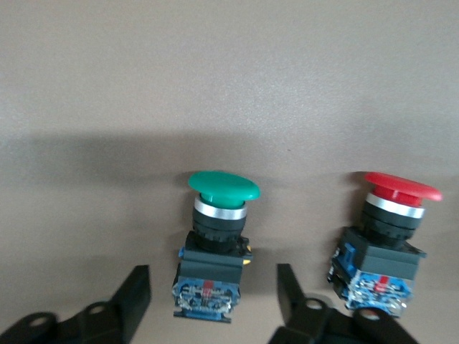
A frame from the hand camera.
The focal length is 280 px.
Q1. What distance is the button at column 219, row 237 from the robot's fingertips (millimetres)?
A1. 33 mm

